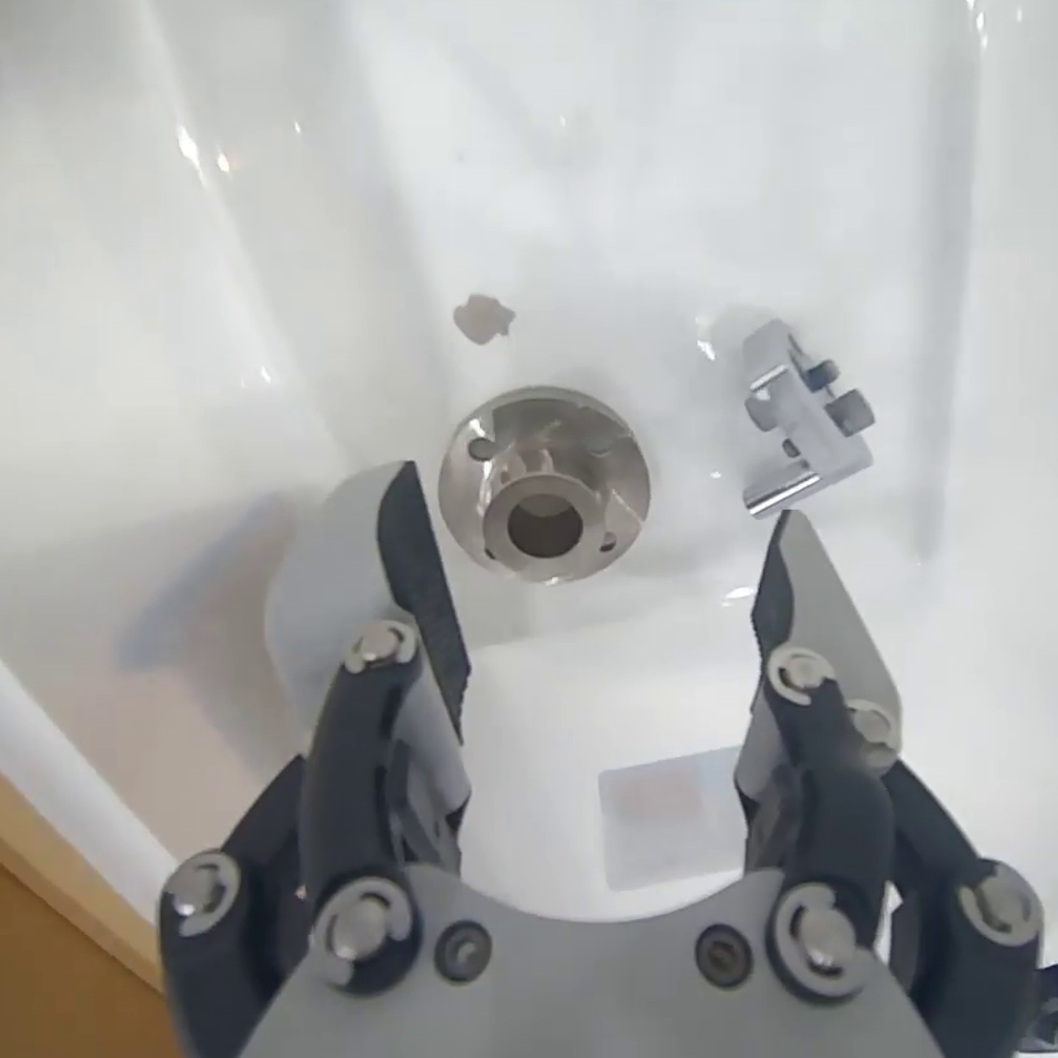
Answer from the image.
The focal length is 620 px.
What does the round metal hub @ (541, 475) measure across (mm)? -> To grasp the round metal hub @ (541, 475), the gripper must open about 49 millimeters.
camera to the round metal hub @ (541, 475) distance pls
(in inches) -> The round metal hub @ (541, 475) lies at roughly 5.5 inches from the camera.
